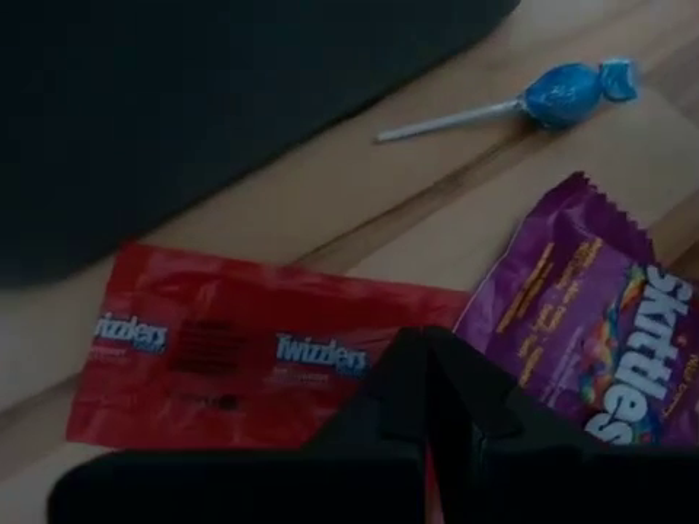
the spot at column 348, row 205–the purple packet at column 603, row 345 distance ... 8.9 cm
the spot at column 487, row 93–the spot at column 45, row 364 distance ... 17.0 cm
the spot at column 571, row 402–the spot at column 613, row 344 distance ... 2.2 cm
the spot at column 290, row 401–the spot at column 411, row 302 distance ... 4.6 cm
